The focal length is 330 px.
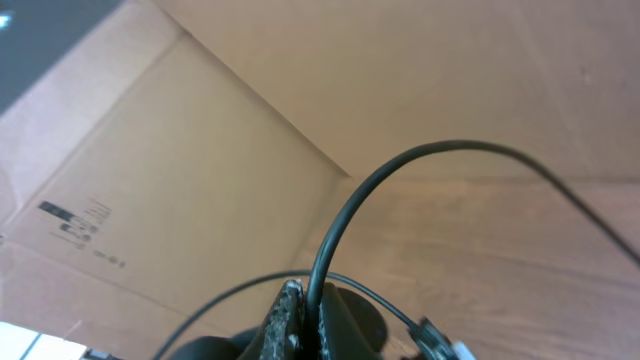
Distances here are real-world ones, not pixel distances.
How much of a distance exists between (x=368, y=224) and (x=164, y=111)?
637mm

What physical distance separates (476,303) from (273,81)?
650mm

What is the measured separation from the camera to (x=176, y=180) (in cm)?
89.4

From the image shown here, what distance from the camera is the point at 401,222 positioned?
2.653ft

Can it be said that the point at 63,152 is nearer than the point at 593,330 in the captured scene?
No

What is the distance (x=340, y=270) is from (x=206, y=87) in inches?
25.20

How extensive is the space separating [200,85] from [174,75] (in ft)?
0.235

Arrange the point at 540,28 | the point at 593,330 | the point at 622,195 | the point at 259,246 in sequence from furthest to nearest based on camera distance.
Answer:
the point at 259,246, the point at 622,195, the point at 593,330, the point at 540,28

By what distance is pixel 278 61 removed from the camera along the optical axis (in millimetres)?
722

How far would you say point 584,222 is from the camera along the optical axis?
51.2 cm

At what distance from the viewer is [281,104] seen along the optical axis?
2.941ft

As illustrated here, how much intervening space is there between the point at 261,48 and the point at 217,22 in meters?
0.116

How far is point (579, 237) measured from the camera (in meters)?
0.505

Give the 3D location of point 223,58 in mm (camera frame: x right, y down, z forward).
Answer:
(-244, -312, 843)

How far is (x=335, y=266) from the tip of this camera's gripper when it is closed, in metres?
0.831

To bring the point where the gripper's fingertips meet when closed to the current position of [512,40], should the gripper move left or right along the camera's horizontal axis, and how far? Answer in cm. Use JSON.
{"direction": "right", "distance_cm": 24.8}

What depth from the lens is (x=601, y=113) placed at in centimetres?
43.1

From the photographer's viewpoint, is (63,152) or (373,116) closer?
(373,116)

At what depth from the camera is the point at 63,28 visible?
0.817 m

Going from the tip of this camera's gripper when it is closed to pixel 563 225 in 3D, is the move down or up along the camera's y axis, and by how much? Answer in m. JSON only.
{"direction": "down", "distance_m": 0.044}

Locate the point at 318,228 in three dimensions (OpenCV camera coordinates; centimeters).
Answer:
(0.5, 16.5, 106.4)

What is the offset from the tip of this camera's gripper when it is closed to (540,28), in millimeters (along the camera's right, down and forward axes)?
(263, -211, 283)

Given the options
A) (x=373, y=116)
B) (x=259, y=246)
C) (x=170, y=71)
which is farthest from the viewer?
(x=259, y=246)

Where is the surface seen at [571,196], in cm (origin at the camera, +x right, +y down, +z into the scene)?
(43.5, 3.1, 54.9)

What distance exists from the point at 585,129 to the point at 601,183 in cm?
12.8

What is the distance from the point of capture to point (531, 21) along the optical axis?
37.6 cm

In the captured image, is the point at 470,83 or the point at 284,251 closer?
the point at 470,83
